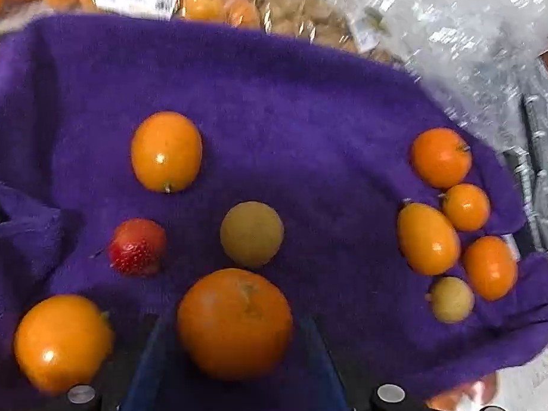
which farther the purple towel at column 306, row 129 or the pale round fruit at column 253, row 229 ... the purple towel
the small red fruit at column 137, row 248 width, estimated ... 20mm
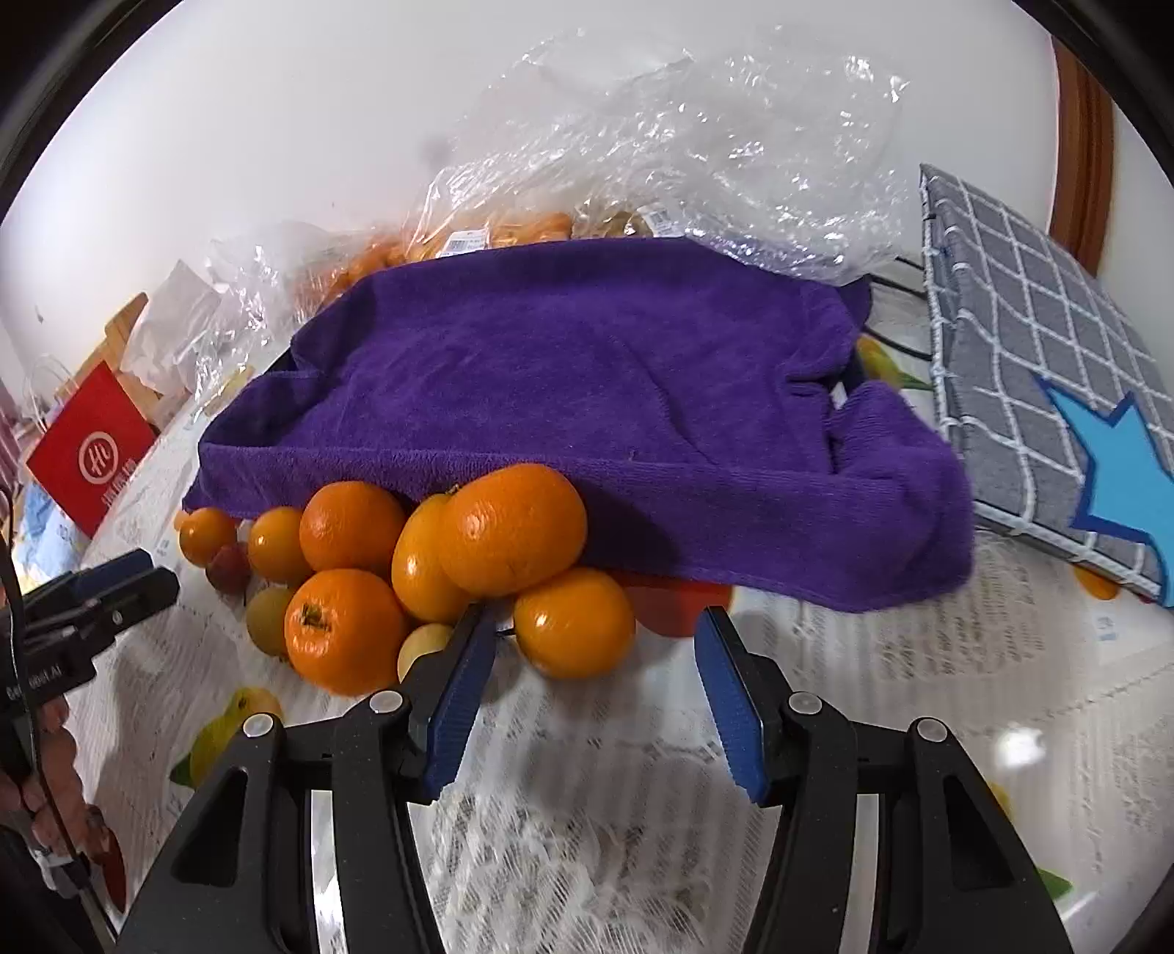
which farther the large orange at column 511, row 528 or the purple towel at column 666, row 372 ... the purple towel
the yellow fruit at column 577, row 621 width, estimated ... 30mm
